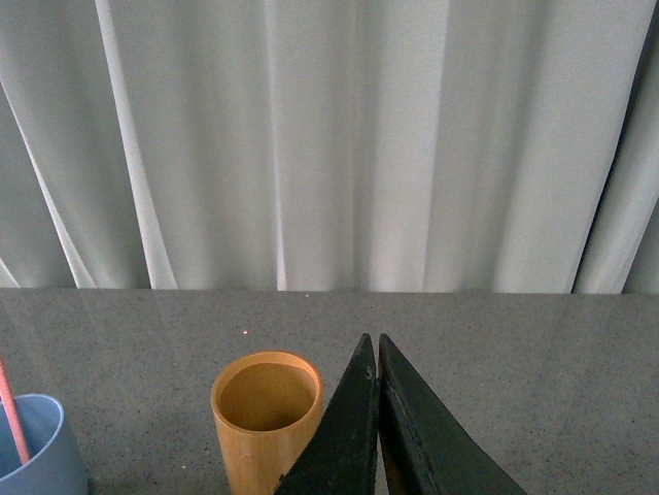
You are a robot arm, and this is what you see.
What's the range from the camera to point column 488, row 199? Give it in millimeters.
572 millimeters
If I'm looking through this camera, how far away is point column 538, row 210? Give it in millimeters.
563 millimeters
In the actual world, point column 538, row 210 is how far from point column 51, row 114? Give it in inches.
25.4 inches
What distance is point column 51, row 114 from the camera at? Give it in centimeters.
50.4 centimeters
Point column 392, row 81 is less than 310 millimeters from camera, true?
no
